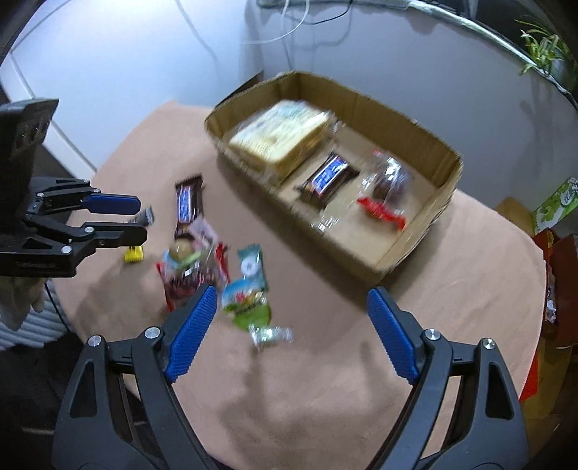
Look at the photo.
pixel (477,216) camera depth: 210 mm.
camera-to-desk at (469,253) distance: 192 mm.
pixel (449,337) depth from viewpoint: 160 mm.
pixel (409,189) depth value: 227 mm.
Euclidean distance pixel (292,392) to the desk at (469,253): 237 mm.
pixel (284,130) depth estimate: 237 mm.
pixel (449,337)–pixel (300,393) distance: 154 mm.
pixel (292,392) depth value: 159 mm.
